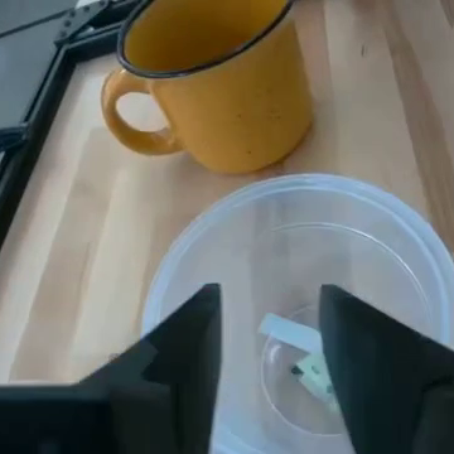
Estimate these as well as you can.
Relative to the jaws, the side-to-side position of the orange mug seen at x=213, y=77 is 2 cm to the left.
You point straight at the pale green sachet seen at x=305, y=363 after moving 2 cm to the right and 7 cm down.
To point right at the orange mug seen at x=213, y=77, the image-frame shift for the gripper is up.
